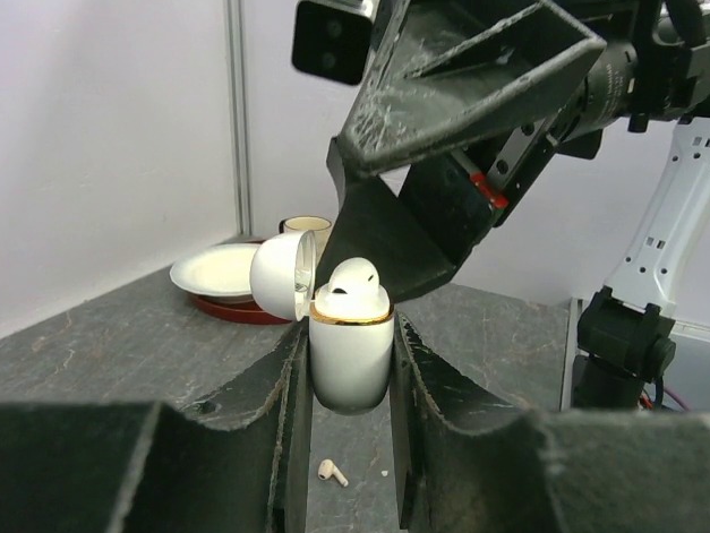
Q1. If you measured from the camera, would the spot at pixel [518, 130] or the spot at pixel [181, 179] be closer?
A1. spot at pixel [518, 130]

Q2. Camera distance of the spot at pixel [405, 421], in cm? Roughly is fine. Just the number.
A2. 9

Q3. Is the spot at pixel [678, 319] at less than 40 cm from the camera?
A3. No

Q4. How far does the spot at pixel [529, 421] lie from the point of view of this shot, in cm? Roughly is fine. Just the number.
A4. 4

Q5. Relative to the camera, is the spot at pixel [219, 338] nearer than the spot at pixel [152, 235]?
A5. Yes

